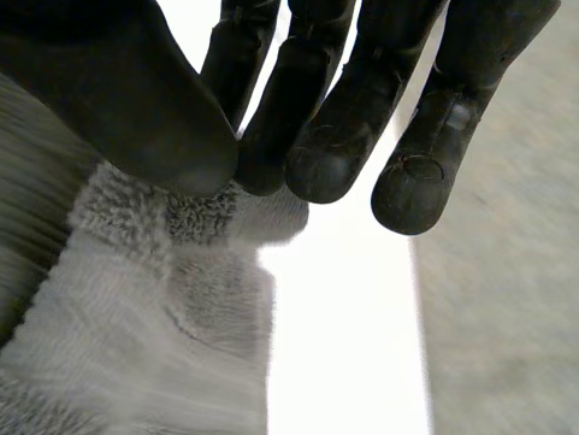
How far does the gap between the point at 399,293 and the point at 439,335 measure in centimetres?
7.9

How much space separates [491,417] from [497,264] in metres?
0.196

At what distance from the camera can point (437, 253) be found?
2.245 feet

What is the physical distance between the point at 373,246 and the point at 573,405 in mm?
297

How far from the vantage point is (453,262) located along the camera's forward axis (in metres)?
0.671

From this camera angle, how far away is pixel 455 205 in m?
0.683

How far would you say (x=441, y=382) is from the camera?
2.123ft

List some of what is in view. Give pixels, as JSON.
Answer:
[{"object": "towel", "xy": [143, 370]}]

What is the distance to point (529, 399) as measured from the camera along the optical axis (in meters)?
0.593

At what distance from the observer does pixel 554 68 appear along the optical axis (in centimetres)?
65.2

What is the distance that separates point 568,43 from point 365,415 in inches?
21.33

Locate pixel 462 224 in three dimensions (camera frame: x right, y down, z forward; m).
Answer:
(0.240, 0.011, 0.674)

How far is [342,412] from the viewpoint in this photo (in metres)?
0.491

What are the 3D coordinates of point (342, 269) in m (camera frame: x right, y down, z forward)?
(0.062, 0.062, 0.565)

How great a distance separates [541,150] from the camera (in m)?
0.641
